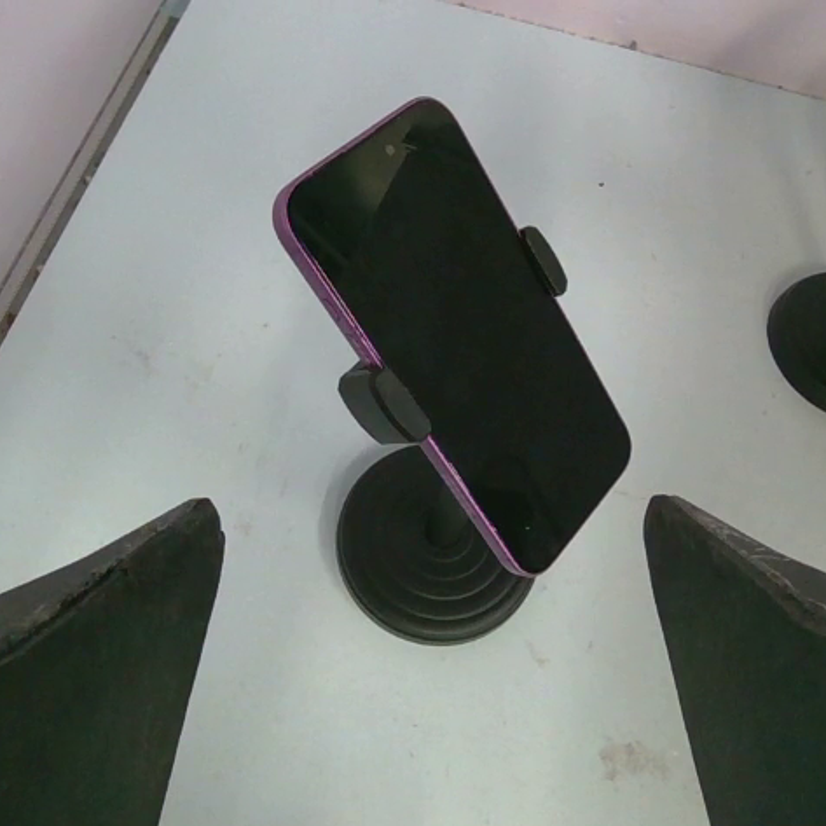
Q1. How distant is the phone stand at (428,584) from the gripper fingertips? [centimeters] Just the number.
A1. 25.8

